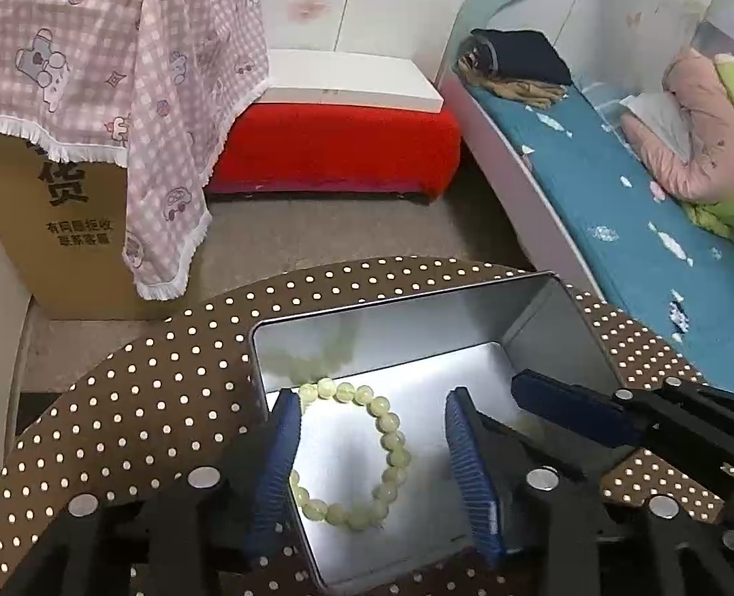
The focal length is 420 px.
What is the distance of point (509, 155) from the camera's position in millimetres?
1015

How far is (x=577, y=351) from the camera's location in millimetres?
179

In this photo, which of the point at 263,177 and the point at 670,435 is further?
the point at 263,177

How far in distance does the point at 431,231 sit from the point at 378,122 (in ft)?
1.341

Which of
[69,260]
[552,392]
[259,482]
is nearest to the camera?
[259,482]

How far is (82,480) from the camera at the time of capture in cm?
14.8

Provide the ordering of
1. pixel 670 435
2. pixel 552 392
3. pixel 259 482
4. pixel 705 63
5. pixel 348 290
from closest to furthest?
pixel 259 482 < pixel 670 435 < pixel 552 392 < pixel 348 290 < pixel 705 63

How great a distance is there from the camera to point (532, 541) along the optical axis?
6.4cm

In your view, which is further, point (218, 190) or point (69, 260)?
point (218, 190)

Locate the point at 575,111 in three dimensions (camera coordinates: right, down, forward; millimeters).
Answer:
(720, -650, 1234)

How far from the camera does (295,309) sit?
0.748 feet

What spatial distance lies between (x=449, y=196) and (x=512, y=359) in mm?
1313

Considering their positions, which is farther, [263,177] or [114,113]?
[263,177]

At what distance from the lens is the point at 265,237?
1.189 m

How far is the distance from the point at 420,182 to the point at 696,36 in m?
1.572

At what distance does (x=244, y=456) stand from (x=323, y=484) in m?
0.099

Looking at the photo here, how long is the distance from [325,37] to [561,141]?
796 millimetres

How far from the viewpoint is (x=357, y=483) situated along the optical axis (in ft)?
0.576

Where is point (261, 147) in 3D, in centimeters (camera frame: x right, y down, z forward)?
(-28.6, -40.5, 106.1)

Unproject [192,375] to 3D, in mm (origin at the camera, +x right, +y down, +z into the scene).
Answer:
(-86, 38, 193)

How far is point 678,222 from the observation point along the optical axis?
0.990 metres

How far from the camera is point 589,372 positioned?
6.75 inches

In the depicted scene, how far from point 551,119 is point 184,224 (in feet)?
3.595
